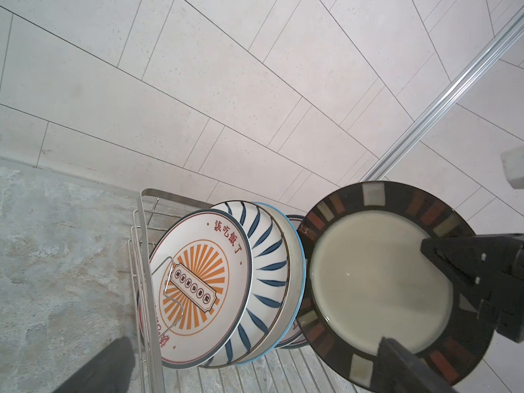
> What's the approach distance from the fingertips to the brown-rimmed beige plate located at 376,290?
Roughly 6.9in ahead of the tips.
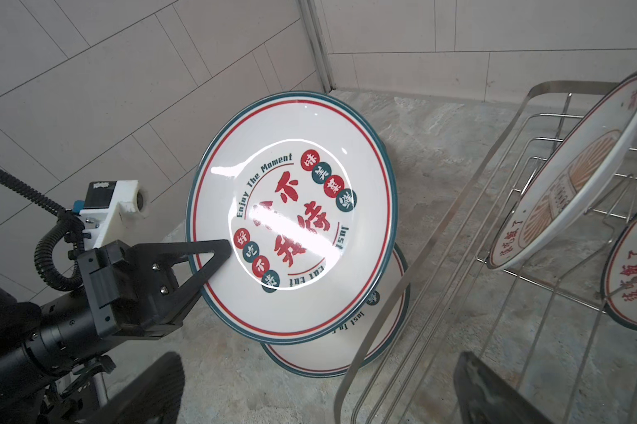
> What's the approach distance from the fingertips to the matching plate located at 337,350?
Roughly 5.8in ahead of the tips.
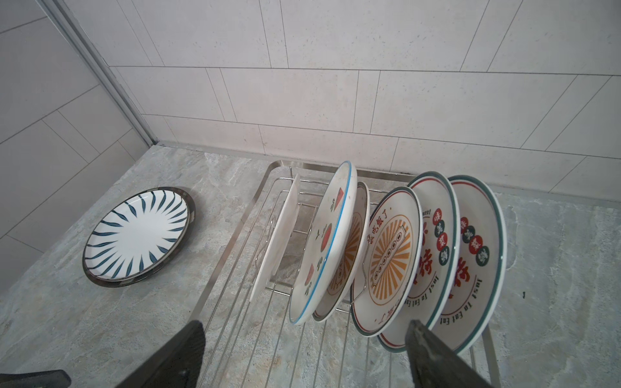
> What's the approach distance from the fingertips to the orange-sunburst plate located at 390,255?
Roughly 6.4in ahead of the tips.
